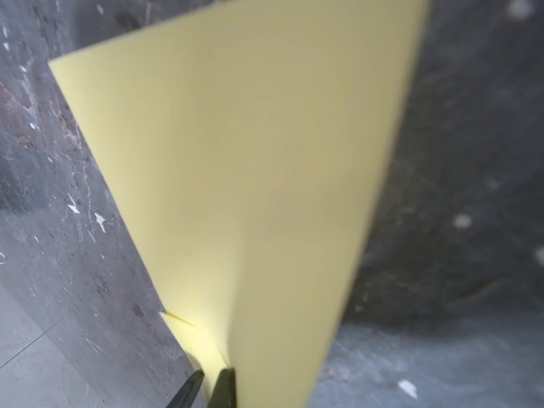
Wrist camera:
Which way in the image should the gripper move, vertically, to back off from the yellow paper at <220, 182>? Select up or down.
[A] up
[B] down
[B]
Does a 4 cm forward stroke of the gripper leave the fingertips short of the yellow paper at <220, 182>?
[A] Yes
[B] No
[B]
